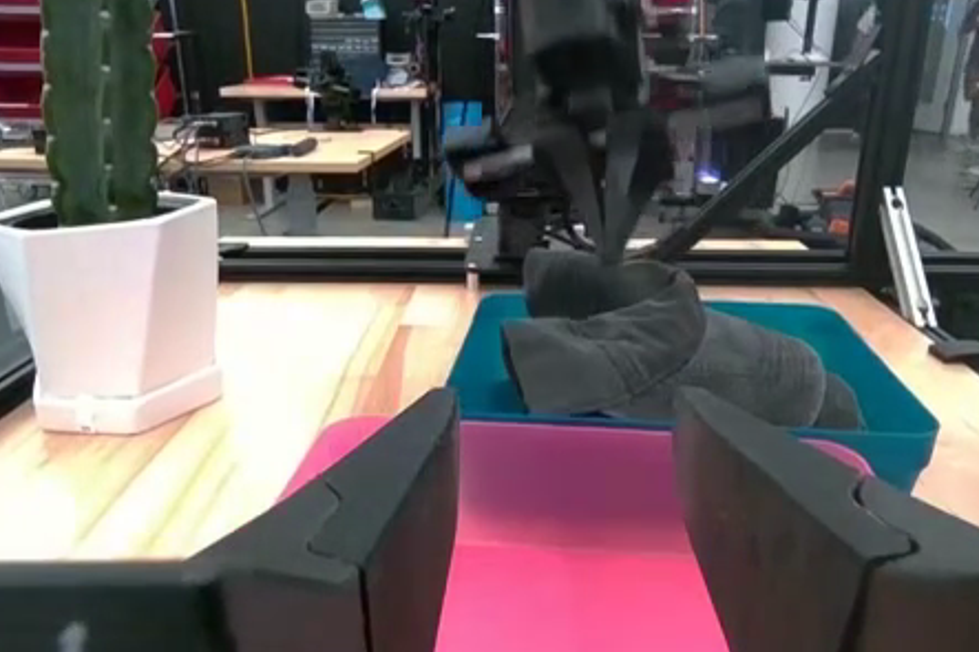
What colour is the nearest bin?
Bright pink.
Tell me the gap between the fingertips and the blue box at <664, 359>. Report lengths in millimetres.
279
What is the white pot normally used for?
It is used for holding and growing a plant.
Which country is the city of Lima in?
Peru.
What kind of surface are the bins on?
They are on a light wooden tabletop.
